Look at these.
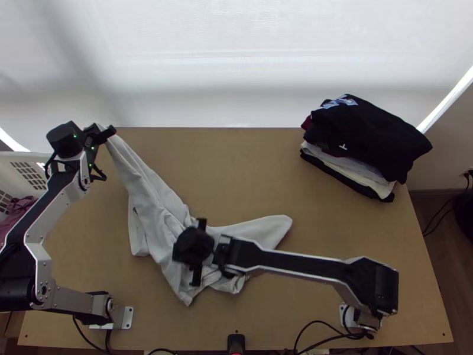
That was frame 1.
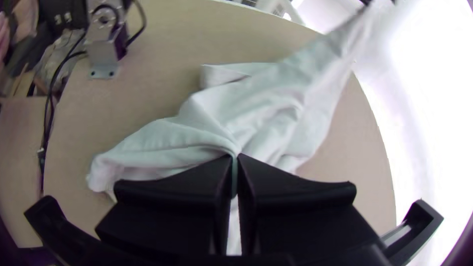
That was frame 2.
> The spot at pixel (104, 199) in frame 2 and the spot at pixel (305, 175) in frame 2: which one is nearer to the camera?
spot at pixel (104, 199) in frame 2
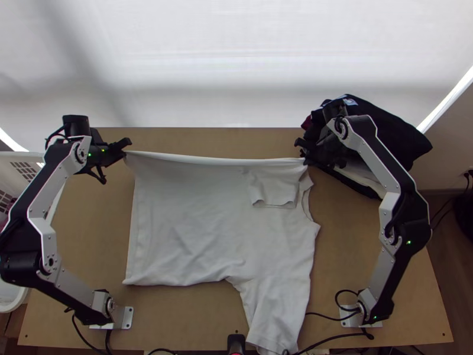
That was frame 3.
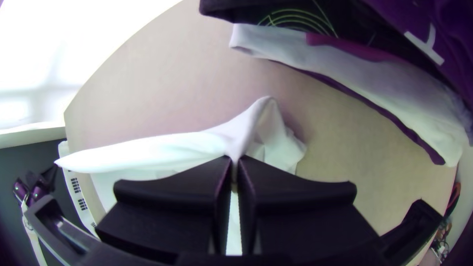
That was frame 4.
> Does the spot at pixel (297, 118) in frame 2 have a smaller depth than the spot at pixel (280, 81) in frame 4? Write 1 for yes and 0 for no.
0
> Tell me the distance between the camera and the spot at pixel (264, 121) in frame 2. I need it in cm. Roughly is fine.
21
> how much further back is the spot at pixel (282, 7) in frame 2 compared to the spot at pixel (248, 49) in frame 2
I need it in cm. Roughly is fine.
30
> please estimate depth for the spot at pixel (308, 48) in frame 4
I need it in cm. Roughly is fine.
11
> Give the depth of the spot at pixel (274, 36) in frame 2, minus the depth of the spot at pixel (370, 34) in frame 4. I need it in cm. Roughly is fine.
33
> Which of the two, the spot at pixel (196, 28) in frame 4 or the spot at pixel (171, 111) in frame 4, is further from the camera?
spot at pixel (171, 111) in frame 4
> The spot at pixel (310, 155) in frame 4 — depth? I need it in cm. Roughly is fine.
19
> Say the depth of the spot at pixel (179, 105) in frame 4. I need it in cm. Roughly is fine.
24
